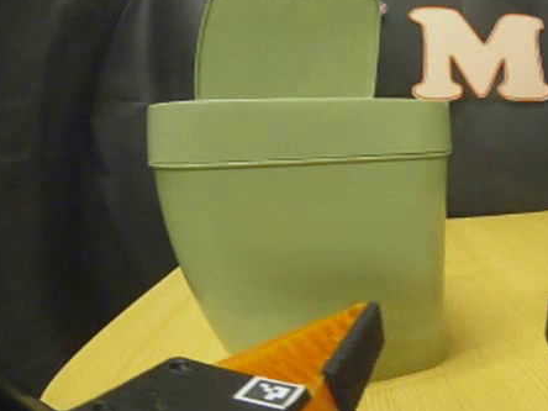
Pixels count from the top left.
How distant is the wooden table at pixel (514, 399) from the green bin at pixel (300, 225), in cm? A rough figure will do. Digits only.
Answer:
23
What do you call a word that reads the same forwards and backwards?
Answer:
A palindrome
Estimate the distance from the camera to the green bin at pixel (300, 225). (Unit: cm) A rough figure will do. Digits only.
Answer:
24
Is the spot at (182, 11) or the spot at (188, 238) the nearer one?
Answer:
spot at (188, 238)
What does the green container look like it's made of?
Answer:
It looks like it is made of smooth plastic.
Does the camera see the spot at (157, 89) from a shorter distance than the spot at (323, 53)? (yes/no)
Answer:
No.
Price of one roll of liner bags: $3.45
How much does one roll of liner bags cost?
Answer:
$3.45
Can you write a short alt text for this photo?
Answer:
A green bin with its lid raised stands on a table in front of a dark cloth backdrop.
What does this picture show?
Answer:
A gripper with an orange and black finger reaches toward a green container with an open lid on a light wood-look table, with a letter M on the dark background.
